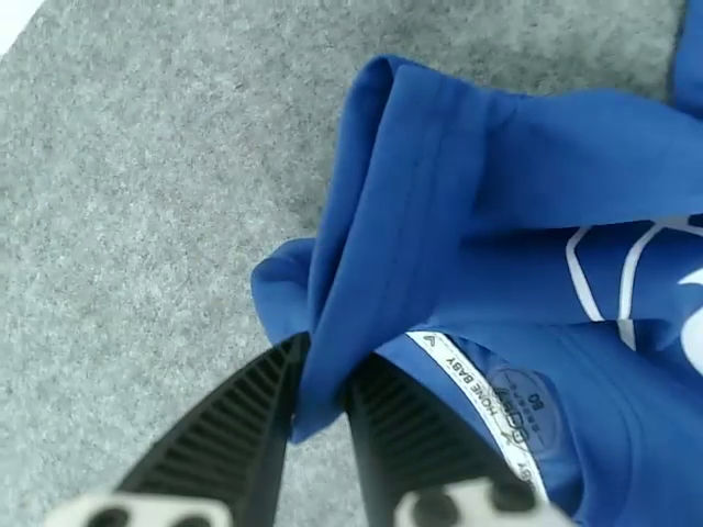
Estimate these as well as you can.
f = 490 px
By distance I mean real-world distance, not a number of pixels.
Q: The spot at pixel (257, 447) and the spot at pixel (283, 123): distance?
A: 0.153 meters
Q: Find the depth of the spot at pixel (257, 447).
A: 0.090 meters
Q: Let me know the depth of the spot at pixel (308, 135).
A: 0.209 meters
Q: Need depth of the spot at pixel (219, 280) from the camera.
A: 0.224 meters
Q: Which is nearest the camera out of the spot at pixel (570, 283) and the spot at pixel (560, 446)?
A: the spot at pixel (570, 283)
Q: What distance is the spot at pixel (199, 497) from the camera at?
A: 0.078 meters
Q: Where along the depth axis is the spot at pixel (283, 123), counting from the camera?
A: 0.211 meters
